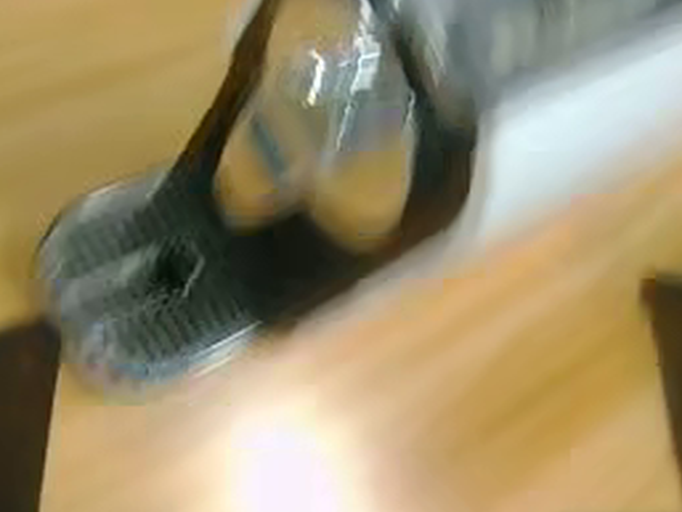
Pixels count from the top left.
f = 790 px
Is the distance from the camera to the surface at (157, 14) greater than the distance to the surface at (237, 245)? Answer: Yes
how about the surface at (295, 356), is it farther than 600 mm from the camera Answer: No
The surface at (208, 370) is less than 800 mm from camera, true? Answer: Yes
How far into the scene is the surface at (449, 346), counting from the camera (millimetres)? Answer: Approx. 435 mm
If you measured straight from the surface at (423, 367) to the surface at (237, 245) with a ruler, what would you get (millimetres)? Answer: Approx. 137 mm
